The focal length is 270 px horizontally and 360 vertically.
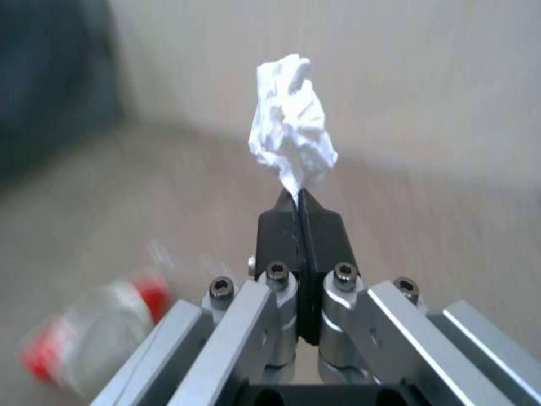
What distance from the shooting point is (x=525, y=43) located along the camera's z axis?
0.43 m
